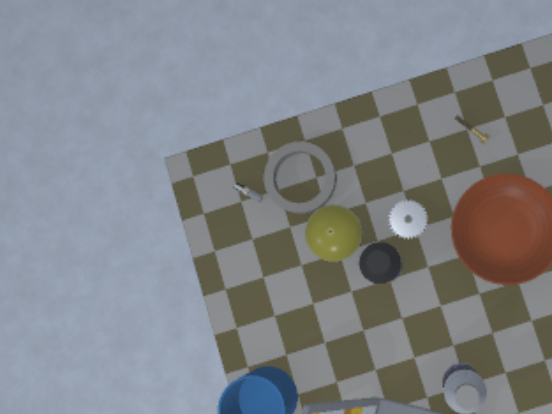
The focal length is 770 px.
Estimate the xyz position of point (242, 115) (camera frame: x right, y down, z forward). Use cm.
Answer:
(-8.8, -24.6, 208.0)

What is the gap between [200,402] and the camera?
79.96 inches

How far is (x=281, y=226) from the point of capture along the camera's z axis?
113.0 cm

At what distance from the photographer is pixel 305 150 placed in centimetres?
110.9

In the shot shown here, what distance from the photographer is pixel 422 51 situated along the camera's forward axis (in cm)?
200.3

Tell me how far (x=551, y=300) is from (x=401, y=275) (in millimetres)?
216

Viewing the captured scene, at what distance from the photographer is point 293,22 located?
6.814 ft

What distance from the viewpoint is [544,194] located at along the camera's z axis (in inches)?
40.76

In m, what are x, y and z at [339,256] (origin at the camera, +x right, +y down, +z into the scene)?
(0.087, 0.068, 1.053)

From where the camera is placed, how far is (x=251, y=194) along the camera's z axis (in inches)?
44.58

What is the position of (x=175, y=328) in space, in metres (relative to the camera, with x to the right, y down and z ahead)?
(-0.258, 0.317, 2.061)

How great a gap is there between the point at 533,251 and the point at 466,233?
0.098 meters

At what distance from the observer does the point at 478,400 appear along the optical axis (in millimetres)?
929

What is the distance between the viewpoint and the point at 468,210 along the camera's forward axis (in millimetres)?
1067
